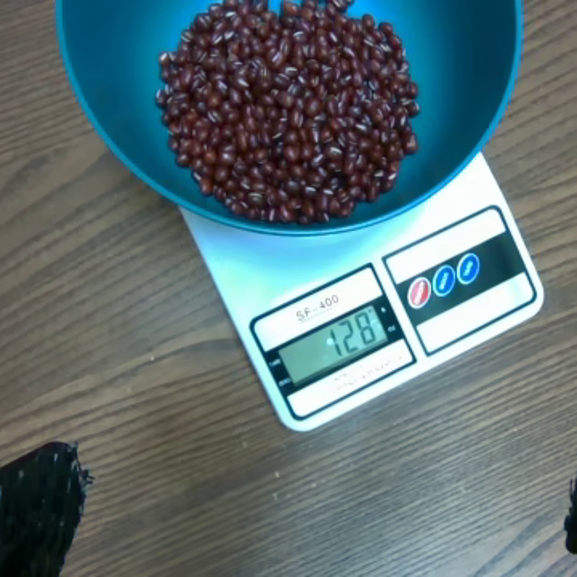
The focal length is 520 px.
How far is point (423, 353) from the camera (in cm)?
26.5
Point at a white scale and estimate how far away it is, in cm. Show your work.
Pixel: (358, 305)
Edges: (236, 325), (504, 201)
Apparent size = sqrt((504 - 236)^2 + (325 - 201)^2) = 295 px
Actual size ≈ 15.1 cm
Distance from the camera = focal length * actual size / apparent size = 520 * 15.1 / 295 = 26.6 cm
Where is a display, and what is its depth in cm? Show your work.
Pixel: (343, 338)
Edges: (286, 366), (381, 323)
Apparent size = sqrt((381 - 286)^2 + (366 - 323)^2) = 104 px
Actual size ≈ 5.2 cm
Distance from the camera = focal length * actual size / apparent size = 520 * 5.2 / 104 = 26.0 cm
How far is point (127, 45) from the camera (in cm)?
21.9
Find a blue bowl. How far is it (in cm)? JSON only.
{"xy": [460, 34], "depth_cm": 22.7}
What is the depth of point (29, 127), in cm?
27.5
